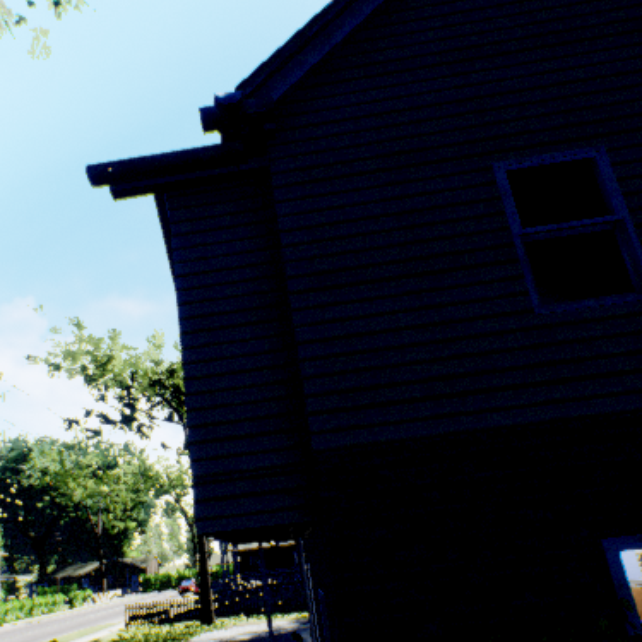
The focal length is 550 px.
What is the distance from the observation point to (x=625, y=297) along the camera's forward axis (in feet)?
17.3

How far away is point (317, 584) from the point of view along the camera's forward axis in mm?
7454

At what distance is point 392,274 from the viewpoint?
5305mm

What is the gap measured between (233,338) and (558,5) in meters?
4.82

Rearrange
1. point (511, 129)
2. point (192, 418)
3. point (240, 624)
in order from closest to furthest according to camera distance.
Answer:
point (192, 418)
point (511, 129)
point (240, 624)

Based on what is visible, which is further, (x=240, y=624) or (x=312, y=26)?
(x=240, y=624)

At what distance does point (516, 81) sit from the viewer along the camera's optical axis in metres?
6.25

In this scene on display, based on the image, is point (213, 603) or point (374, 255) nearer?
point (374, 255)

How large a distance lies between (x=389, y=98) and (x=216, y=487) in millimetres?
4282

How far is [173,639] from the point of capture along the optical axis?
20327 millimetres

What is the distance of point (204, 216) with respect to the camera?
20.1ft

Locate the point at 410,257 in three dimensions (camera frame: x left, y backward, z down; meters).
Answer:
(-0.77, -5.39, -0.55)

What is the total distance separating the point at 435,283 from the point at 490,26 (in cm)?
303

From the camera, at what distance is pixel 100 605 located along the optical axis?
182 ft

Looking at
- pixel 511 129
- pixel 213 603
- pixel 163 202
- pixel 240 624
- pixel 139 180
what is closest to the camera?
pixel 139 180

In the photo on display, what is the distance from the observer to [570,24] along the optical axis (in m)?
6.56

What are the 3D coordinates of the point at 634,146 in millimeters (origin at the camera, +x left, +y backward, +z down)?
(-2851, -5956, -1569)

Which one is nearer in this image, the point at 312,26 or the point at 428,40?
the point at 312,26

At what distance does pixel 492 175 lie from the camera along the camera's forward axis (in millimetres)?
5780

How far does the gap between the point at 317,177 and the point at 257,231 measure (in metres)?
0.86

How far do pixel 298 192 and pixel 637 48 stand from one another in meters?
3.67

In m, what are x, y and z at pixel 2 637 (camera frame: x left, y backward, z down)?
(19.50, -28.78, 19.34)

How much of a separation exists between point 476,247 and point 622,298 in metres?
1.28
